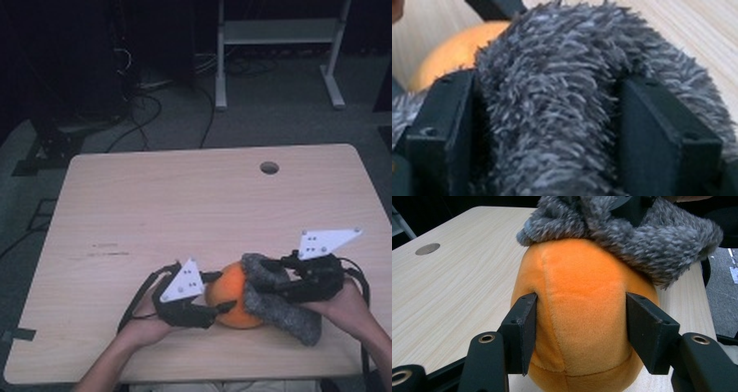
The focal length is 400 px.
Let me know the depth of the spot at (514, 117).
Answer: I'd say 8.3 cm.
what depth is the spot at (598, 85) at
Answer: About 8.9 cm from the camera.
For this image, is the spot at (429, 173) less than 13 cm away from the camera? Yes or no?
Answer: yes
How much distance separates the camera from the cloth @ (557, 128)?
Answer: Roughly 8.1 cm from the viewpoint.
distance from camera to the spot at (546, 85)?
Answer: That's 8.4 cm.
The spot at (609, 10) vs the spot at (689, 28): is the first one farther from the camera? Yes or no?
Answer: no
